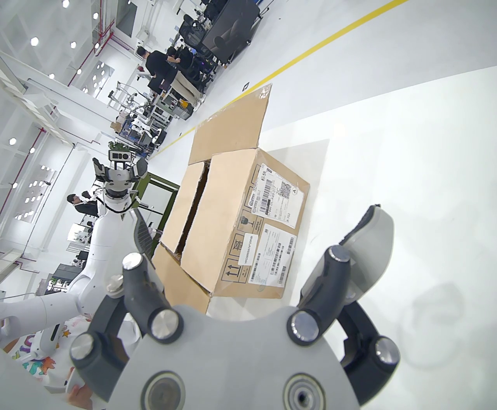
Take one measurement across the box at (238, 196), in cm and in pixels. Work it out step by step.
Physical size ≈ 34.3 cm
Edges: (213, 295), (267, 85)
Size in the image = sqrt((267 - 213)^2 + (295 - 85)^2) = 217 px
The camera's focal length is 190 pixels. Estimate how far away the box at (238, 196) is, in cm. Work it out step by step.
Distance from the camera = focal length * physical size / size in the image = 190 * 34.3 / 217 = 30.0 cm
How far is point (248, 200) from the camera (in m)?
0.289
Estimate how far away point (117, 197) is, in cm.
57.5
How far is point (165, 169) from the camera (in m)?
4.141
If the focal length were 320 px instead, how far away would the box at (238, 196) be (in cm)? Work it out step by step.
Distance from the camera = focal length * physical size / size in the image = 320 * 34.3 / 217 = 50.6 cm
